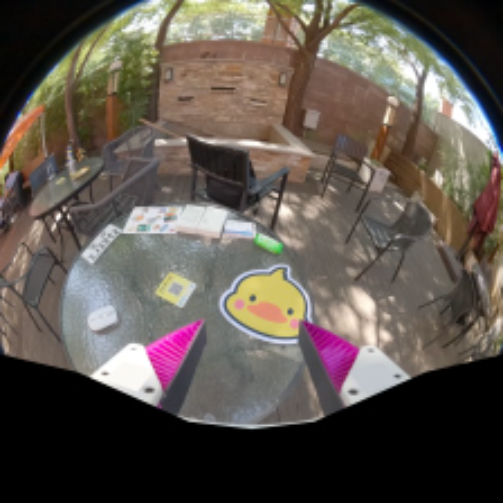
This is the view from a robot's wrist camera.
Which of the yellow note and the chairs is at the greater distance from the camera?
1: the chairs 2: the yellow note
Answer: 1: the chairs
how wide would u say the duck mat is
1: 0.376 m 2: 0.107 m 3: 0.162 m 4: 0.247 m
Answer: 4: 0.247 m
